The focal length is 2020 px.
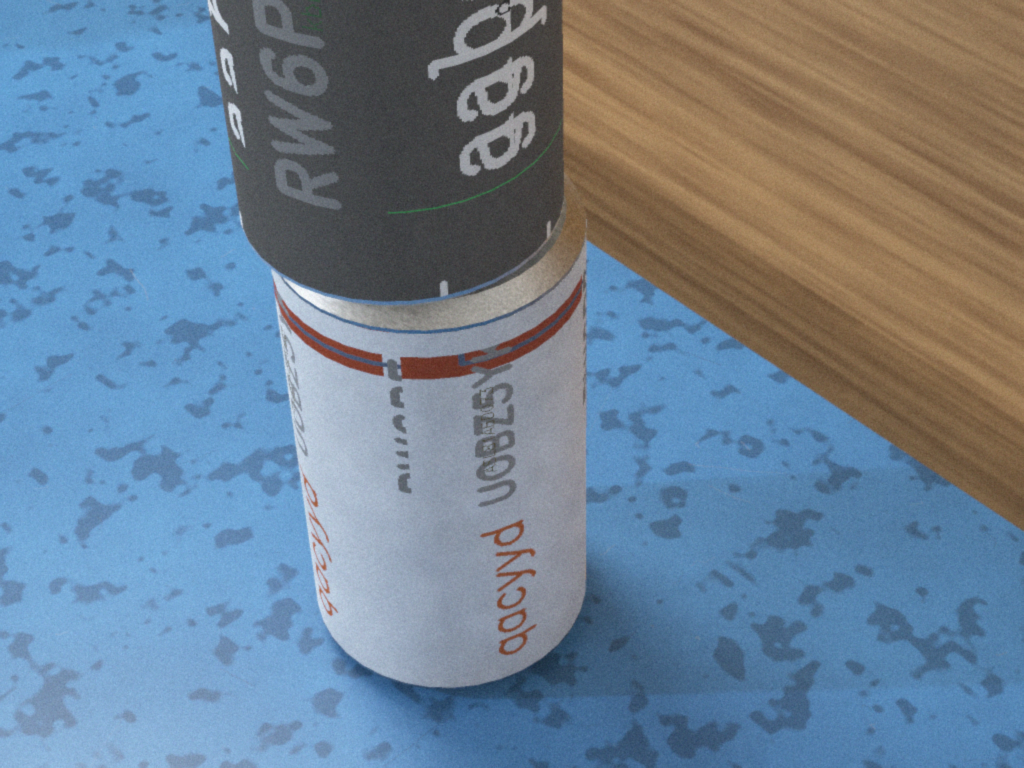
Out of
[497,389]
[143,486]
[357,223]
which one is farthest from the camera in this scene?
[143,486]

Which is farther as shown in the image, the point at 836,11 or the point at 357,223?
the point at 836,11

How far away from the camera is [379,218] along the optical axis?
373mm

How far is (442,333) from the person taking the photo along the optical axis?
1.297 ft

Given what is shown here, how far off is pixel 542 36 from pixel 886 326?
0.262 meters

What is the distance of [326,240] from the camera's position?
0.380 meters

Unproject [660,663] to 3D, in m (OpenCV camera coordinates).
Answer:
(0.036, 0.067, 0.483)

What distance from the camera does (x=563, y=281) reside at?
40.6 centimetres

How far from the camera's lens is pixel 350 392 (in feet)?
1.350

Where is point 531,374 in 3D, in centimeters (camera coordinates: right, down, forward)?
(0.4, -0.2, 41.3)

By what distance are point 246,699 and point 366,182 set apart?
0.161 meters

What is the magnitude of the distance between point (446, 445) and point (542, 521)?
0.040m

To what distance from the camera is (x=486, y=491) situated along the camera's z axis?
429 mm

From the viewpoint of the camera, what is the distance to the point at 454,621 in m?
0.456

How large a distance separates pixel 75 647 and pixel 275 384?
10.0 cm

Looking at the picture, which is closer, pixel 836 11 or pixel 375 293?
pixel 375 293

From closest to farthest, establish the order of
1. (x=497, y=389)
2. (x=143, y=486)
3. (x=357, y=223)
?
(x=357, y=223)
(x=497, y=389)
(x=143, y=486)

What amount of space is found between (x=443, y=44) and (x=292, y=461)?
20.6cm

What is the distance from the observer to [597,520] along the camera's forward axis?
51.6 cm

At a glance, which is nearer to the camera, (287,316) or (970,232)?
(287,316)

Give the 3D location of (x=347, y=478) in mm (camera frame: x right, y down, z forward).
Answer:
(-35, 20, 432)

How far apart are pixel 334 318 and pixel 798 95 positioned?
0.746ft

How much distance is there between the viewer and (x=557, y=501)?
0.447m
